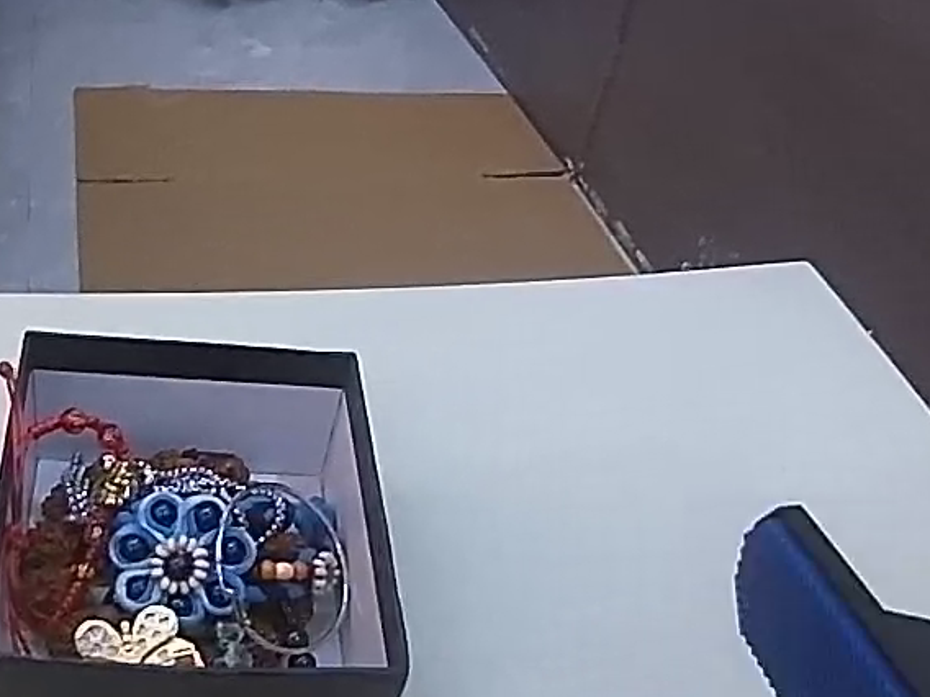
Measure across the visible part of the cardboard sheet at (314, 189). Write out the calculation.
True span ≈ 67.6 cm
Endpoints: (77, 189), (577, 189)
Span in pixels = 577 - 77 = 500 px
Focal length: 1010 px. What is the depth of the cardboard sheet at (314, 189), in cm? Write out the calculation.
Distance = focal length * true span / span in pixels = 1010 * 67.6 / 500 = 136.6 cm
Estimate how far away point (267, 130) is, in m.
1.405
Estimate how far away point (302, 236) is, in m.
1.214
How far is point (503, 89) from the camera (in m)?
1.621
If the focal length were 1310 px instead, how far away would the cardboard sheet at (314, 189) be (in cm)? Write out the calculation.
Distance = focal length * true span / span in pixels = 1310 * 67.6 / 500 = 177.1 cm
